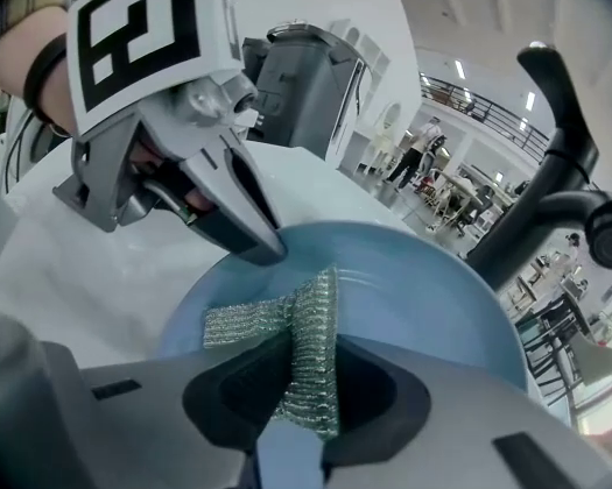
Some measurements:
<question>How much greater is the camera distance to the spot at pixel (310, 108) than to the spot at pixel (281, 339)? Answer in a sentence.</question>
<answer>Seen from the camera, the spot at pixel (310, 108) lies further off than the spot at pixel (281, 339) by about 73 cm.</answer>
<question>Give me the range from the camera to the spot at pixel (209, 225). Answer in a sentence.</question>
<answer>Measured from the camera, the spot at pixel (209, 225) is 10 cm away.</answer>
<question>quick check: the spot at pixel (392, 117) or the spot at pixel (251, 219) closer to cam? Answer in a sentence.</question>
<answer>Of the spot at pixel (392, 117) and the spot at pixel (251, 219), nearest the camera position is the spot at pixel (251, 219).</answer>
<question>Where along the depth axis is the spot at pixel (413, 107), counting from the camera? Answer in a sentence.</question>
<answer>The spot at pixel (413, 107) has a depth from the camera of 263 cm.</answer>
